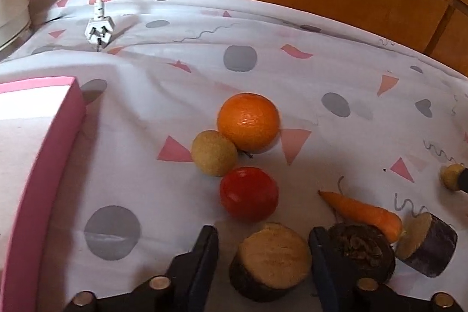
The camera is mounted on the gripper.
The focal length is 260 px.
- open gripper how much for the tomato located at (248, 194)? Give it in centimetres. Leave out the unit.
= 3.0
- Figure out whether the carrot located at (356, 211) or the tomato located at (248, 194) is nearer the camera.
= tomato
